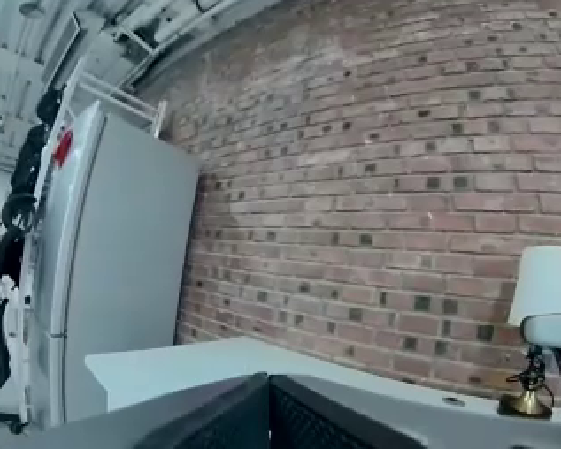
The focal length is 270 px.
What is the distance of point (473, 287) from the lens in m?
0.618

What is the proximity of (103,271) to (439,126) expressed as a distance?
1215 millimetres

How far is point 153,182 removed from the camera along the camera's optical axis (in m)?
1.002

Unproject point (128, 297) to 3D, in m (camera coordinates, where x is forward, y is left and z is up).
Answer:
(0.903, 0.579, -0.276)

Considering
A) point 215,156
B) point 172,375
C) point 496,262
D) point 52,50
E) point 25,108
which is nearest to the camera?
point 172,375

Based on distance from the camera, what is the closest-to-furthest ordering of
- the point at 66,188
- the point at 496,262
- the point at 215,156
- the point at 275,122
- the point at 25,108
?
1. the point at 496,262
2. the point at 66,188
3. the point at 275,122
4. the point at 215,156
5. the point at 25,108

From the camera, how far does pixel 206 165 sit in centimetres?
130.2

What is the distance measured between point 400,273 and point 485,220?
10.90 inches

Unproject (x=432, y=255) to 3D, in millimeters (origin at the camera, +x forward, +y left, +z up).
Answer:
(694, -425, -81)

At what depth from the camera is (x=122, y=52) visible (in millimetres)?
1709

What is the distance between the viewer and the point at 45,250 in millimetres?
818

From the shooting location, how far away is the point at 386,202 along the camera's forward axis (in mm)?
797

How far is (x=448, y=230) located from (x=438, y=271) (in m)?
0.116

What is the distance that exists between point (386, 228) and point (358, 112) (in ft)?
1.426

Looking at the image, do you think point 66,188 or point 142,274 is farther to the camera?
point 142,274

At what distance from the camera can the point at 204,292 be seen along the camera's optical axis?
3.686ft

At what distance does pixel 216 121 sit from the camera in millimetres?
1334

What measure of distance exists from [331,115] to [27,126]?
142.62 inches

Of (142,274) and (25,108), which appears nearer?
(142,274)

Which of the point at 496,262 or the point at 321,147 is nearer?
the point at 496,262

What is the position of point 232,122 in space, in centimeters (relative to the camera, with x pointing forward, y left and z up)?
(126.1, 22.8, 50.1)

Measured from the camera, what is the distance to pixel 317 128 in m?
0.990

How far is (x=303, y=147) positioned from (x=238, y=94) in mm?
556
